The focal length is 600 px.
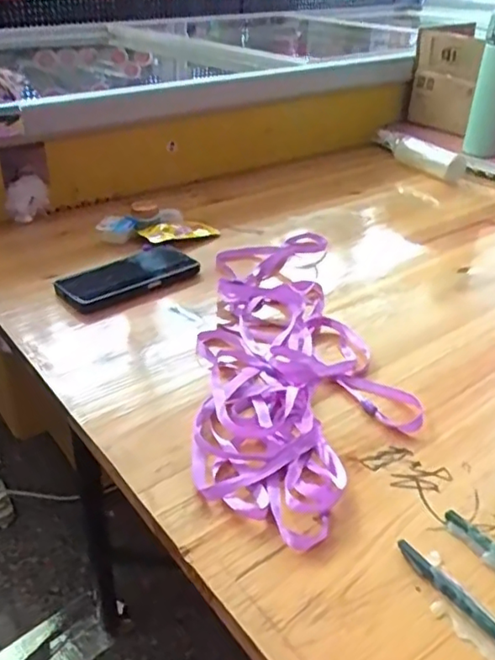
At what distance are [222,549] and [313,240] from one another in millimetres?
502

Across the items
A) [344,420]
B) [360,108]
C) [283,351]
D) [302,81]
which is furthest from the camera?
[360,108]

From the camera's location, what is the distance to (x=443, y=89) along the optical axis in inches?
48.02

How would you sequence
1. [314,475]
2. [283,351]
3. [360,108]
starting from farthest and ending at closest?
[360,108]
[283,351]
[314,475]

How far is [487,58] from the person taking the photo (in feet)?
3.385

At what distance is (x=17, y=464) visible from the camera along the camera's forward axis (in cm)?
139.3

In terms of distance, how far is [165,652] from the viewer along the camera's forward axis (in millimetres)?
1099

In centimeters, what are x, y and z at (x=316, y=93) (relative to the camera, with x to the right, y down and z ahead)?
(14.1, -48.4, 123.8)

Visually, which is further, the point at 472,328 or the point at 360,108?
the point at 360,108

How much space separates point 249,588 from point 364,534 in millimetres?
89

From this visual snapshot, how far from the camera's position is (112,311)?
0.659 metres

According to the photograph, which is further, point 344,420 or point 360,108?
point 360,108

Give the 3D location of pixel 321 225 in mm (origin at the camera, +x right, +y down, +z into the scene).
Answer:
(112, -159, 923)

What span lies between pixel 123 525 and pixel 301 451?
88.7 cm

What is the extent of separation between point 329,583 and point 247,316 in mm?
317

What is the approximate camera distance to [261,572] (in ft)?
1.261

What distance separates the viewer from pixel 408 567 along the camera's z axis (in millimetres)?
390

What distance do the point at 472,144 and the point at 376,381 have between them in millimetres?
720

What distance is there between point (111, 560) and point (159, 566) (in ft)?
0.346

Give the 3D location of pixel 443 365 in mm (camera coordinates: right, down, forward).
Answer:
(189, 34, 594)

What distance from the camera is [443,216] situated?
3.140 ft

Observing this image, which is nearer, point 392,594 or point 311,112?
point 392,594

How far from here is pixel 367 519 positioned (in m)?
0.424
